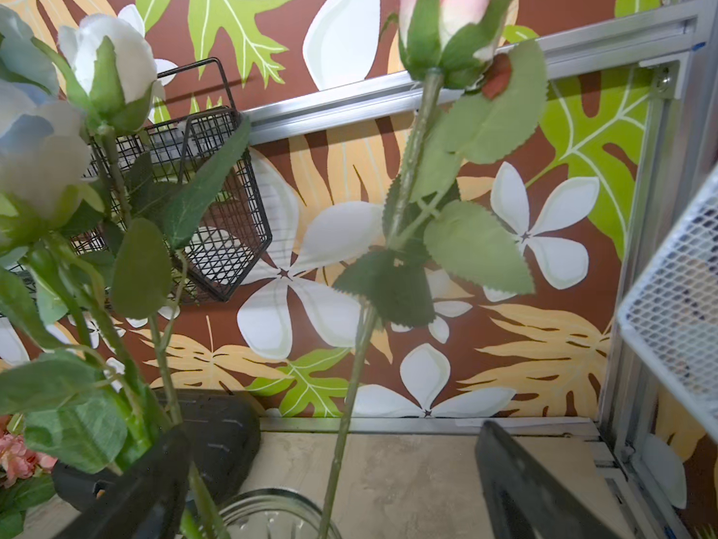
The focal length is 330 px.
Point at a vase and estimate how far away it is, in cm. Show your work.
Position in the image: (270, 516)
Opposite edges: (222, 517), (320, 517)
Size in pixels = 320 - 222 = 98 px
True size ≈ 5.2 cm
Distance = focal length · true size / size in pixels = 330 · 5.2 / 98 = 17.5 cm
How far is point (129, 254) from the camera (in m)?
0.131
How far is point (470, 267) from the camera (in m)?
0.130
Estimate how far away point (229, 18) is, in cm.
30.1
